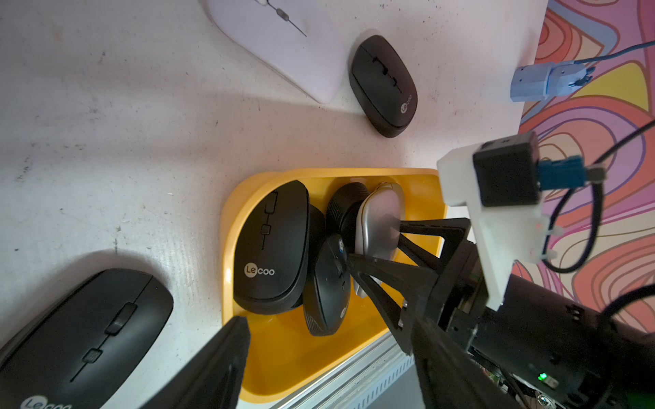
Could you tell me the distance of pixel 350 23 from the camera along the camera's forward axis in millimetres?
210

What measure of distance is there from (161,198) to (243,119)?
77 mm

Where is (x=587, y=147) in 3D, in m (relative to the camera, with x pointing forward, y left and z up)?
(0.502, -0.572, 0.110)

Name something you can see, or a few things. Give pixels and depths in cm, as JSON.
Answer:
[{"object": "white mouse", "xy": [283, 46], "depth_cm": 17.0}, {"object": "silver mouse", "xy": [380, 220], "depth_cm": 22.0}, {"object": "black mouse", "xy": [85, 339], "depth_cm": 12.7}]

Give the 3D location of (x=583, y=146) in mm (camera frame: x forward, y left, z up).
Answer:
(506, -568, 114)

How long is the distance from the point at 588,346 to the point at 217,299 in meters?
0.252

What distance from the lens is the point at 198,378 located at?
0.065m

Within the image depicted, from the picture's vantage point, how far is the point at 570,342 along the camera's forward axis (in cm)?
13.5

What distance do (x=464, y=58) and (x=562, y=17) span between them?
40.7 cm

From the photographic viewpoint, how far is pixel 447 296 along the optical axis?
153mm

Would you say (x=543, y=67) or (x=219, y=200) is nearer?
(x=219, y=200)

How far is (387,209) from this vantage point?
22.5 centimetres

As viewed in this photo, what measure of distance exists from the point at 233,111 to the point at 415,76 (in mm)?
224

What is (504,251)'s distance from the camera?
138 mm

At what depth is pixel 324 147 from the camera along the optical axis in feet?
0.733

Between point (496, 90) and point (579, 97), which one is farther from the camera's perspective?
point (579, 97)

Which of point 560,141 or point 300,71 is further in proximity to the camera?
point 560,141

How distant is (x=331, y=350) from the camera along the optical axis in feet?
0.702
